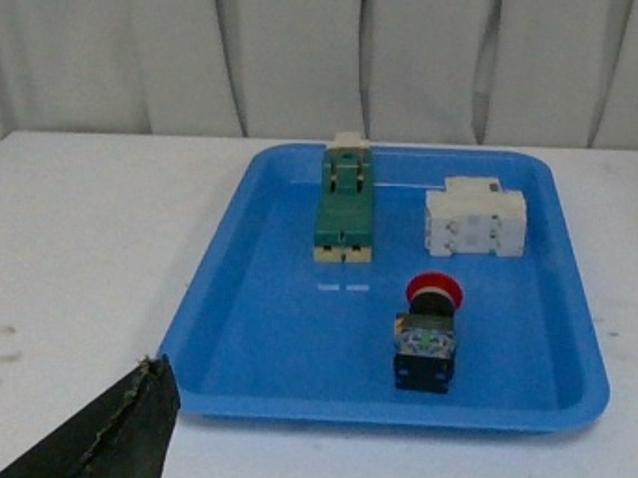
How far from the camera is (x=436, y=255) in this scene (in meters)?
0.57

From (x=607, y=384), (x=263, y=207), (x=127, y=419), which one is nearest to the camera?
(x=127, y=419)

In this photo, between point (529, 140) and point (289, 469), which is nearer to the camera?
point (289, 469)

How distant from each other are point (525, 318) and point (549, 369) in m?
0.05

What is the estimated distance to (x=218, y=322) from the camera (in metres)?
0.50

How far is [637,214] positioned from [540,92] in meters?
0.15

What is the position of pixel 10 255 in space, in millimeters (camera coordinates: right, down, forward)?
(-237, 12, 599)

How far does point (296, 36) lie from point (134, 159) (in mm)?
195

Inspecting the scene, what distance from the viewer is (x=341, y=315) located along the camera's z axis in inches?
20.38

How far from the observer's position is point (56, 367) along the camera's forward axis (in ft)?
1.61

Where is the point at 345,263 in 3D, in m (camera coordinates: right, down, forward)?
(0.021, 0.018, 0.569)

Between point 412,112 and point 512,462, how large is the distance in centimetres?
38.2

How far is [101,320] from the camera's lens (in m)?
0.53

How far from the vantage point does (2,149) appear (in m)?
0.75

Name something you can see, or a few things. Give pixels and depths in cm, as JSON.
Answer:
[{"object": "button", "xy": [430, 333], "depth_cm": 45.1}, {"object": "blue tray", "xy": [268, 348], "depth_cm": 49.5}, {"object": "green block", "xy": [343, 218], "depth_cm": 57.3}]

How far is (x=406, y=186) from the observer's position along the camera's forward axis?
0.66 m

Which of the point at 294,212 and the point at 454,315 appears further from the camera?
the point at 294,212

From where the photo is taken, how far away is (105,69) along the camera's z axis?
0.72 m
